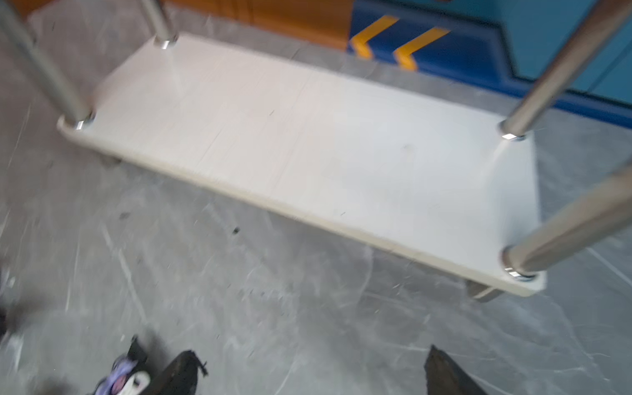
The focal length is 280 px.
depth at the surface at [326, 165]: 28.7 cm
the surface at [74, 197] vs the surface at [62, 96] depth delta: 5.2 cm
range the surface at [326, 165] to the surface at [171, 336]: 21.4 cm
